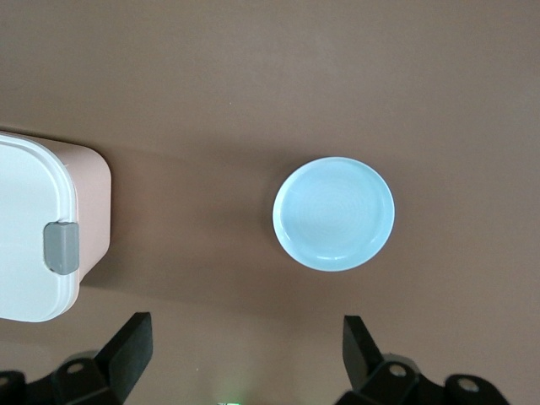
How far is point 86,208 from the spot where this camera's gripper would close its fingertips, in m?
0.349

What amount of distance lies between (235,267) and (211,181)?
0.152 m

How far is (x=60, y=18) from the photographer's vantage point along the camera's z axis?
0.450 metres

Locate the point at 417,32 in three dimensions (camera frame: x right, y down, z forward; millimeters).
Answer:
(195, -231, 435)

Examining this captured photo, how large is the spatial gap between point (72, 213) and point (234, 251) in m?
0.246

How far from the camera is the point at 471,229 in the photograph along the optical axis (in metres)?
0.514

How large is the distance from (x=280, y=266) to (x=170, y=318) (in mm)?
227

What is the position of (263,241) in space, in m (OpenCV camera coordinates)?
(-0.014, 0.062, 0.535)

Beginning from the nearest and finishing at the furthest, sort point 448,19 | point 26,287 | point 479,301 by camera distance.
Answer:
point 26,287
point 448,19
point 479,301

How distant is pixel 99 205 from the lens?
0.470 metres

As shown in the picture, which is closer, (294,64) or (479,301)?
(294,64)

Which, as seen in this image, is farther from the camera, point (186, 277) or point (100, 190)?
point (186, 277)

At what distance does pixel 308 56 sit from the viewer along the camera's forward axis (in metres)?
0.450

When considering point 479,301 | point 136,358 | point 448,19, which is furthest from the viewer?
point 479,301

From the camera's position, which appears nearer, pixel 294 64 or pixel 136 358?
pixel 136 358

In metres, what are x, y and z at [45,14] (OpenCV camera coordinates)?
(-0.314, -0.262, 0.449)

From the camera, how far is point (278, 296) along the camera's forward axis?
564 millimetres

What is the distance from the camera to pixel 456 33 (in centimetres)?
43.4

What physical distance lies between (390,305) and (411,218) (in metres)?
0.160

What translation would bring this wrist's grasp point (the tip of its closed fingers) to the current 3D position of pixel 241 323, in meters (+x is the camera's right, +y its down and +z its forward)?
(-0.044, 0.155, 0.420)

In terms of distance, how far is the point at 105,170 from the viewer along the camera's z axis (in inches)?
19.29

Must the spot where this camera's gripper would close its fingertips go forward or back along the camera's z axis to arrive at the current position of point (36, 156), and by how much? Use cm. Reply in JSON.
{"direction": "forward", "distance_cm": 19.6}

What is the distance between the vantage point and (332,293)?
0.558 m

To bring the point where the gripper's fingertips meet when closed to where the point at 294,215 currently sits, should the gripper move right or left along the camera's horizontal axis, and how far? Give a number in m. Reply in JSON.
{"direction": "right", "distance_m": 0.045}

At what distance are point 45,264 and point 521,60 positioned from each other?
67.2 cm

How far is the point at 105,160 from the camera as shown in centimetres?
50.5

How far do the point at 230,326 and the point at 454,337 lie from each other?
39.7 centimetres
